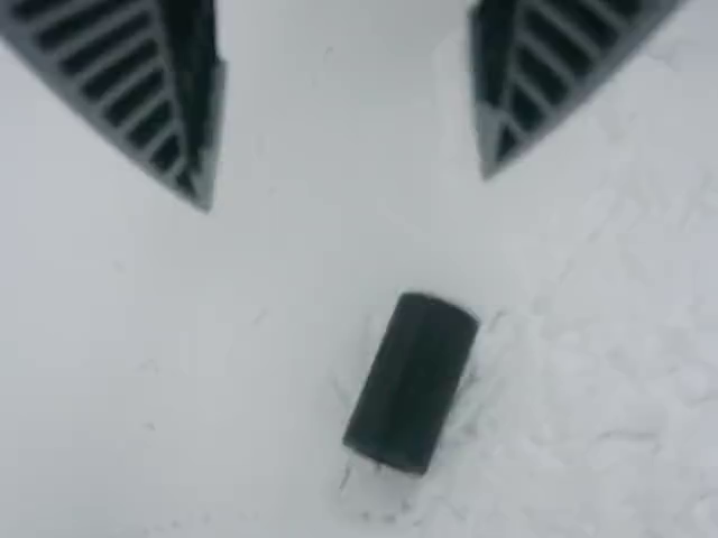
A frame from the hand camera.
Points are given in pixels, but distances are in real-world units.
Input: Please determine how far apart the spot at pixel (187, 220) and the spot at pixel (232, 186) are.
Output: 26 mm.
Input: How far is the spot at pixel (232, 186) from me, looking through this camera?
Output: 220 mm.
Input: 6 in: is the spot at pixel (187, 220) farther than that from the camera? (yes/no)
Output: Yes.
